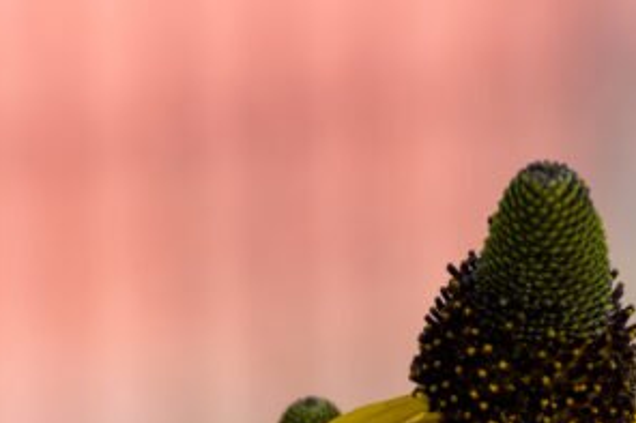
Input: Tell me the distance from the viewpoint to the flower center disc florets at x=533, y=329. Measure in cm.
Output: 36.3 cm
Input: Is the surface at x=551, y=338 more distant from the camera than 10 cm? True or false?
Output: true
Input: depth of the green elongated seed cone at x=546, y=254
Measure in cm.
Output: 36.0 cm
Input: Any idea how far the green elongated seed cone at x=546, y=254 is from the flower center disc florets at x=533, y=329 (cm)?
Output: 1.1 cm
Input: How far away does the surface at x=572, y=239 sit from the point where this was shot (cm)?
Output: 36.1 cm
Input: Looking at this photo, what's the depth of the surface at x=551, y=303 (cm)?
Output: 36.2 cm
